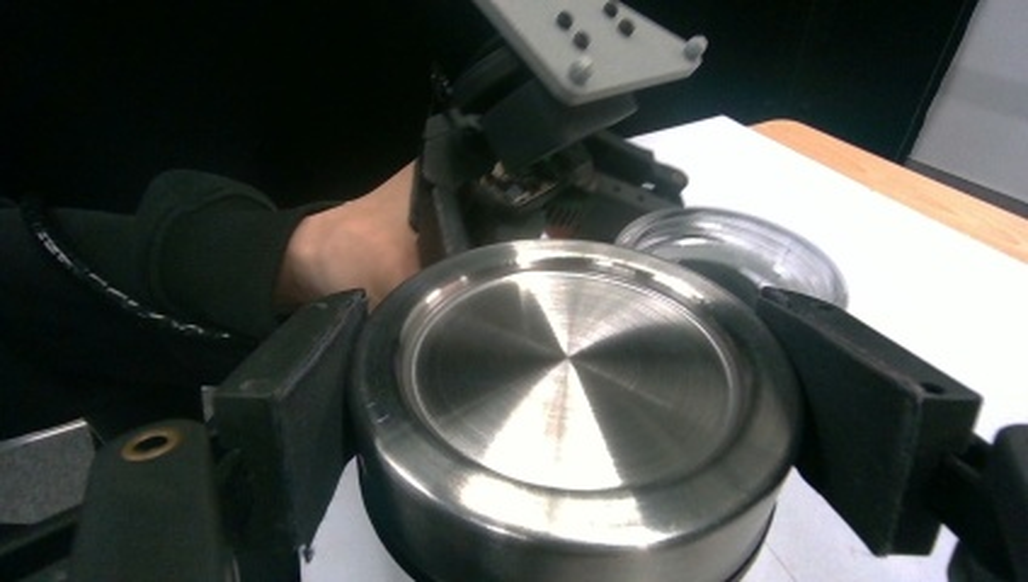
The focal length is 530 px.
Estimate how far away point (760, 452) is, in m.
0.071
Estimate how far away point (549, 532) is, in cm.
6.2
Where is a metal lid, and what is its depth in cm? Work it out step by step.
Position in the image: (575, 406)
Opposite edges: (352, 409), (796, 409)
Span in pixels = 796 - 352 = 444 px
Actual span ≈ 6.4 cm
Distance = focal length * actual span / span in pixels = 530 * 6.4 / 444 = 7.6 cm
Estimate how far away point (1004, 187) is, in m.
1.450
